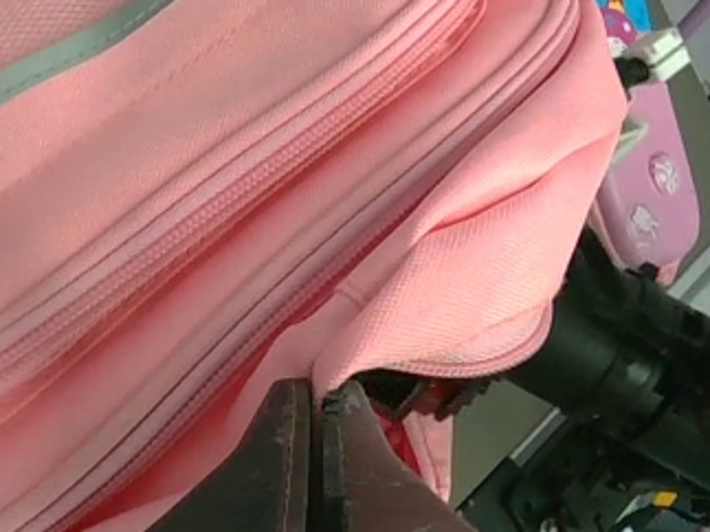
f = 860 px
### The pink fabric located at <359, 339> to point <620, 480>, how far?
Somewhere around 44.0 centimeters.

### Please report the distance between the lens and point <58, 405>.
Maybe 16.7 centimeters.

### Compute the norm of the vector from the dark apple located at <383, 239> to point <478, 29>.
I can't answer that: there isn't a dark apple in the photo.

